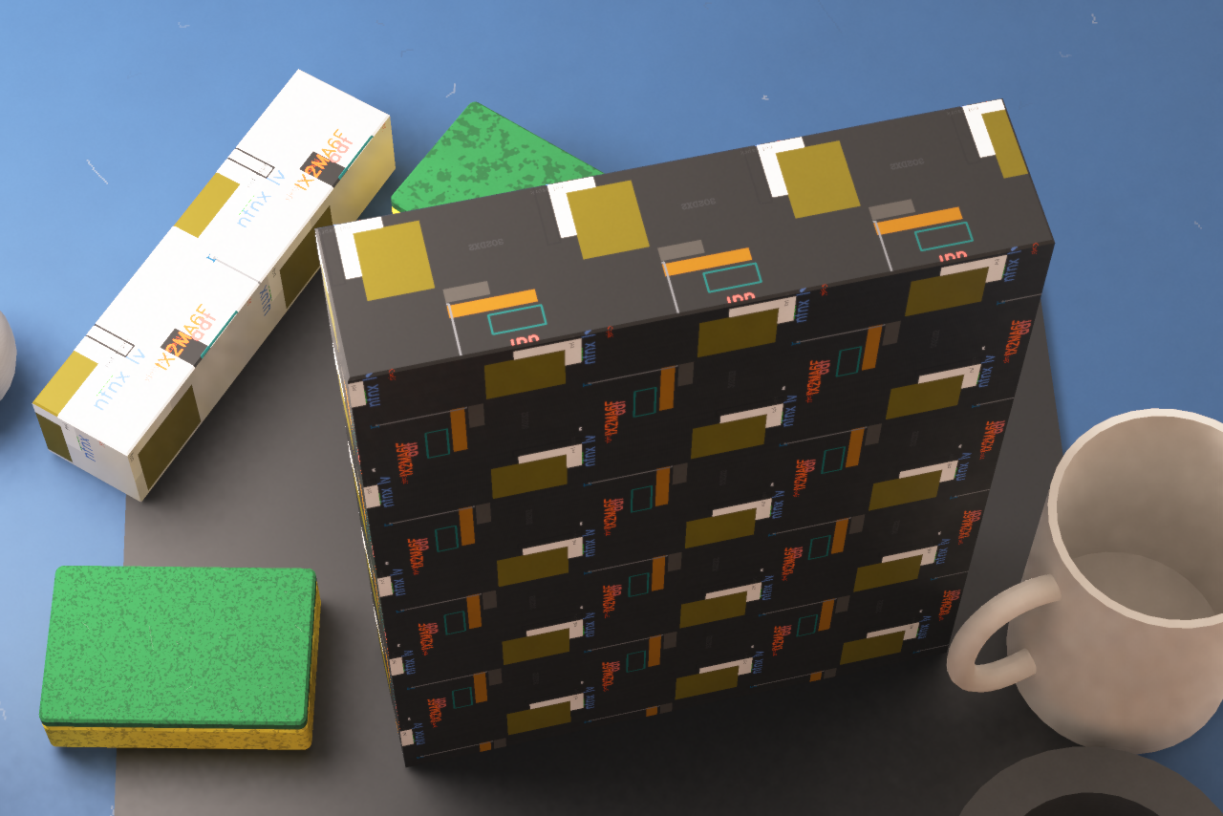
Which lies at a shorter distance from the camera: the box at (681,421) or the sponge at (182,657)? The box
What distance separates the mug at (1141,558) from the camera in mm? 1093 mm
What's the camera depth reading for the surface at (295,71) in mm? 1209 mm
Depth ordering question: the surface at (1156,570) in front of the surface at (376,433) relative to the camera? No
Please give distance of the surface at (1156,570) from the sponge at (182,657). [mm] 369 mm
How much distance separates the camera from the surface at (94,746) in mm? 1054 mm
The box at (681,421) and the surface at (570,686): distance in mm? 185 mm
